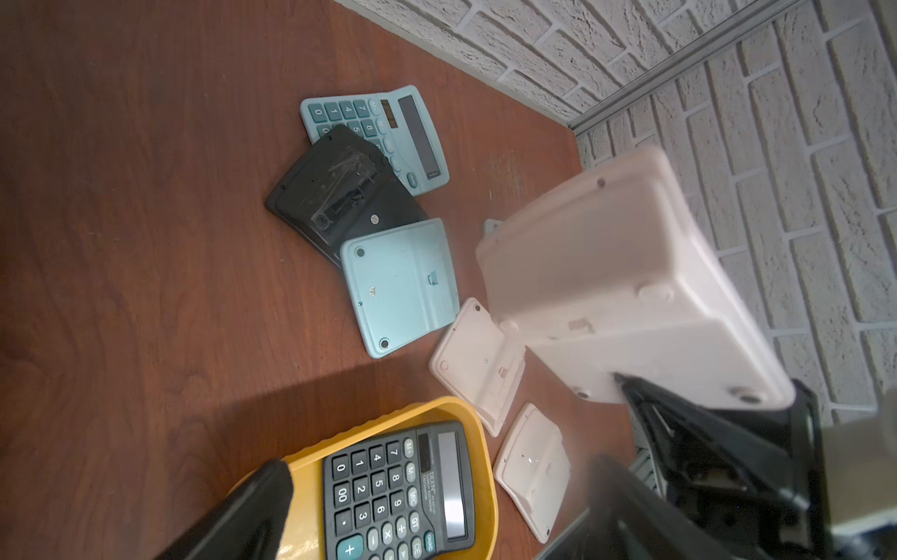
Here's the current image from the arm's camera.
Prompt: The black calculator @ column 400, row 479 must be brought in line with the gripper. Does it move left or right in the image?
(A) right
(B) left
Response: A

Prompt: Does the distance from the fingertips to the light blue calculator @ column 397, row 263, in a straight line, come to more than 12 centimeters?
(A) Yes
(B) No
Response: A

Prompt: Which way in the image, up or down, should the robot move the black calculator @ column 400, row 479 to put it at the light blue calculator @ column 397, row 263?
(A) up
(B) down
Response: A

